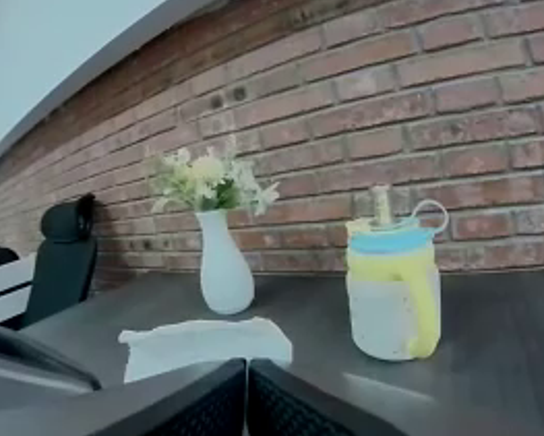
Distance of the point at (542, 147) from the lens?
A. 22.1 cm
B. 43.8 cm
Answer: B
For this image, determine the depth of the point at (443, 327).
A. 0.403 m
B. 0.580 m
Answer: A
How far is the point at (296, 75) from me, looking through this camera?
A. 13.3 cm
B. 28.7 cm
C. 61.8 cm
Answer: C
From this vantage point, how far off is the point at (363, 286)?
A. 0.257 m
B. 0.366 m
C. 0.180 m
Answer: B
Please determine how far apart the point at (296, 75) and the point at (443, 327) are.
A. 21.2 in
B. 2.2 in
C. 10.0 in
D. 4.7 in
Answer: A
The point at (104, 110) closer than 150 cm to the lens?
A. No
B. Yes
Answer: B
